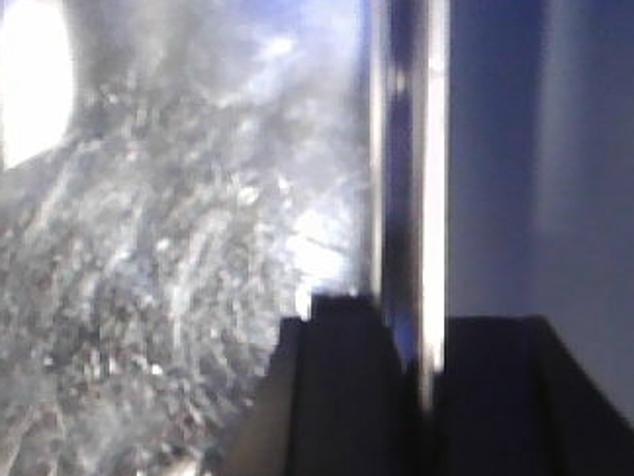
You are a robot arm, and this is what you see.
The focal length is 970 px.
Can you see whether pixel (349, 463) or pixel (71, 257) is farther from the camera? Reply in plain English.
Pixel (71, 257) is the farther one.
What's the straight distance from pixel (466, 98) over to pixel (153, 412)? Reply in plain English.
78 millimetres
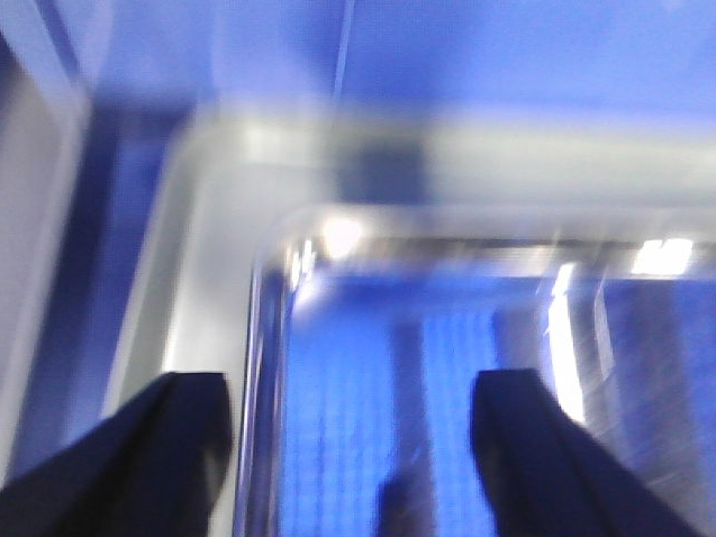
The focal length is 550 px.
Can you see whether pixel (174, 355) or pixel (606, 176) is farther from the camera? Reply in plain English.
Pixel (606, 176) is the farther one.
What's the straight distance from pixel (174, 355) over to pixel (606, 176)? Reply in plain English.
210 millimetres
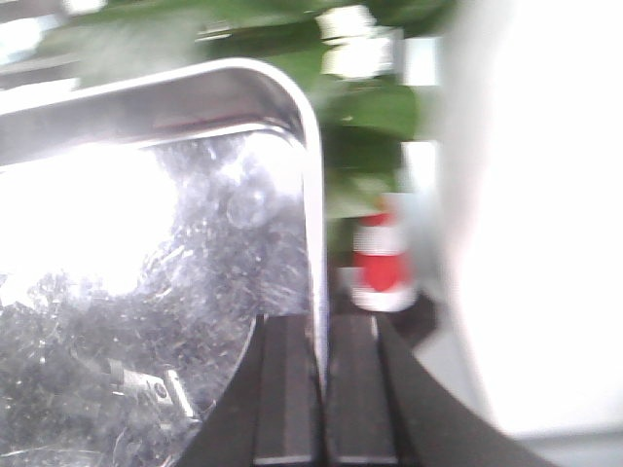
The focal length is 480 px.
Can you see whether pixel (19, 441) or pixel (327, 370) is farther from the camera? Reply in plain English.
Pixel (19, 441) is the farther one.
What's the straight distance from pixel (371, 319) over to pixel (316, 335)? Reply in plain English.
13 millimetres
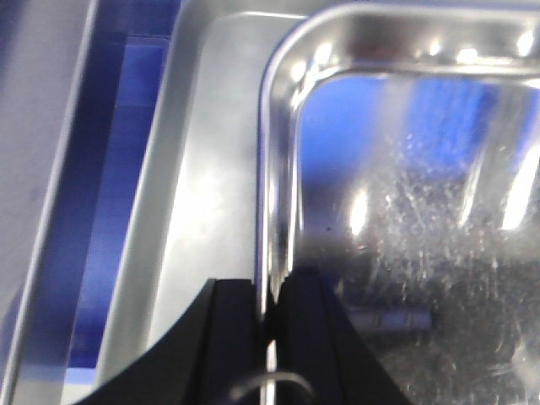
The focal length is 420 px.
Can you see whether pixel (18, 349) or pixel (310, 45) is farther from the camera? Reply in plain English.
Pixel (310, 45) is the farther one.
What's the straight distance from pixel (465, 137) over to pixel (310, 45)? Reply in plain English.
69 millimetres
